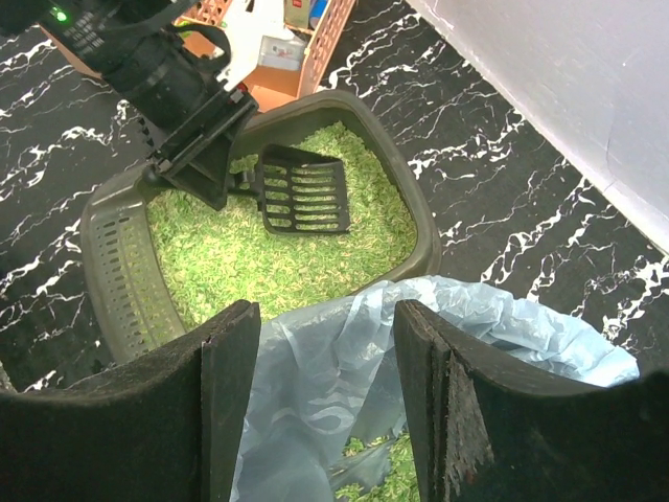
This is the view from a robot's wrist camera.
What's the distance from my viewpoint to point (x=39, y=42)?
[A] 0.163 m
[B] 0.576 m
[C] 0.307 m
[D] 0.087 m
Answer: [B] 0.576 m
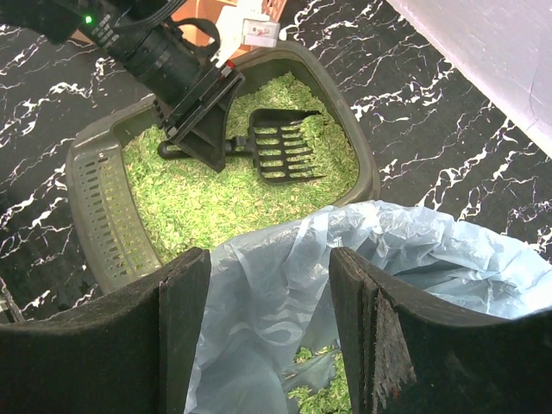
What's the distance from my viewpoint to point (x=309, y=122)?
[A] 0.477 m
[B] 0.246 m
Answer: [A] 0.477 m
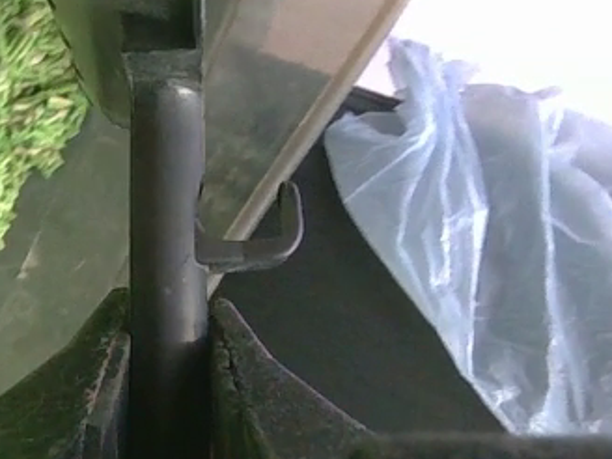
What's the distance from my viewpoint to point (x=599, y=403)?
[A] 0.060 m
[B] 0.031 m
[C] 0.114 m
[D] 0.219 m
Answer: [D] 0.219 m
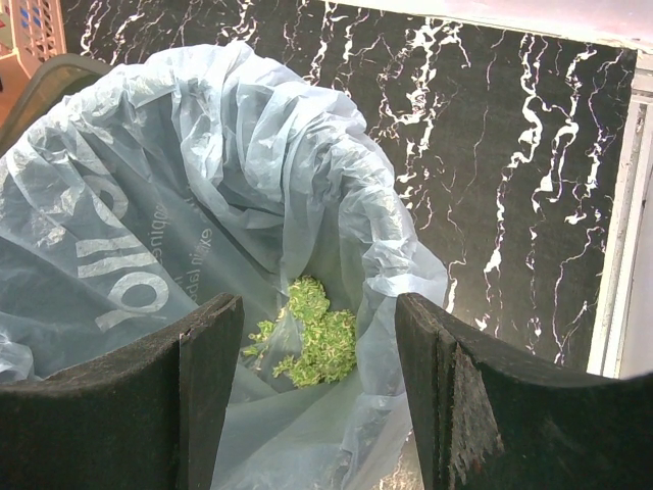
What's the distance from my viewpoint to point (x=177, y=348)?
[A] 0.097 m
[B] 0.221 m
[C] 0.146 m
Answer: [A] 0.097 m
